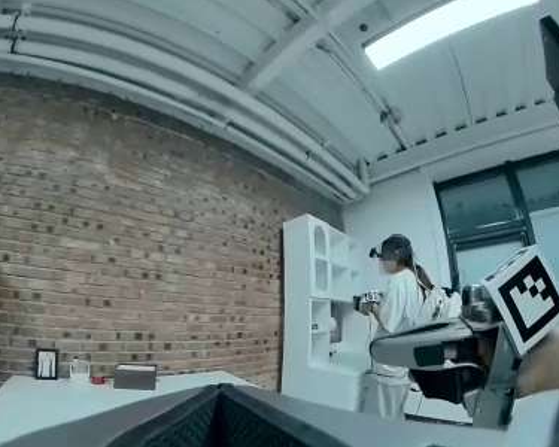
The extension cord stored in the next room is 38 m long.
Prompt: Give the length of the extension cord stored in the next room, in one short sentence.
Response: The extension cord is 38 m long.

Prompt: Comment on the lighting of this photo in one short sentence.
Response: The room is well lit, with a bright rectangular light on the ceiling and a cool tint overall.

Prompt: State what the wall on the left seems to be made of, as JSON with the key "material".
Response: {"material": "brick"}

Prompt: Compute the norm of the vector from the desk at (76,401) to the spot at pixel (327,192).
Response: around 284.4 cm

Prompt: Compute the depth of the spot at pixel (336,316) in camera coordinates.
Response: around 224.8 cm

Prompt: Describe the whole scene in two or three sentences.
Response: A room with a brick wall on the left and a white ceiling crossed by pipes holds a white surface with a few small items on it. On the right, a person in a dark cap and light clothing stands near a tall white cabinet, holding a device. Parts of a gripper or similar equipment, including a black and white square marker, show at the bottom and right of the view.

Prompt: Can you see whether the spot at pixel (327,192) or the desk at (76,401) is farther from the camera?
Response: the spot at pixel (327,192)

